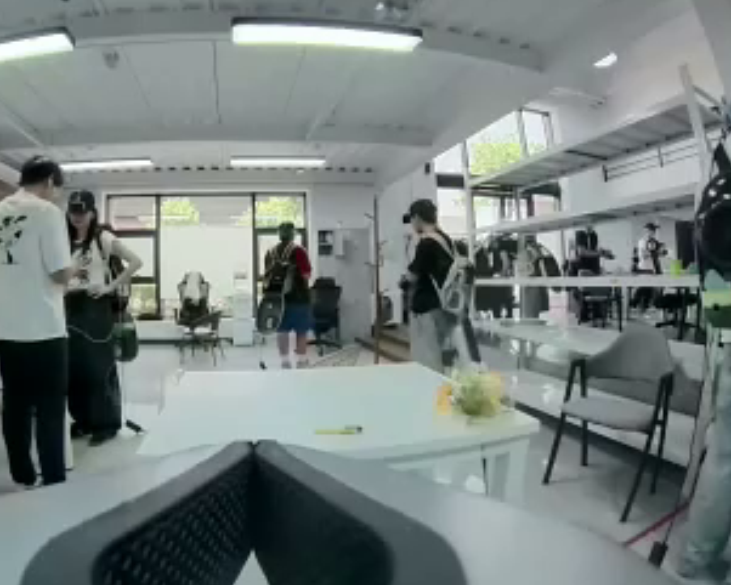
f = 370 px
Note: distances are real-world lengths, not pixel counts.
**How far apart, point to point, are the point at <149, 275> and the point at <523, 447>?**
5.05 meters

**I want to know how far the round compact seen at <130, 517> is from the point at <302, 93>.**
round compact not visible

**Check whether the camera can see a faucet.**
no

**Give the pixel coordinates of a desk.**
<280, 406>

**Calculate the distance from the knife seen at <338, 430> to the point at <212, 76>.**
3.31 meters

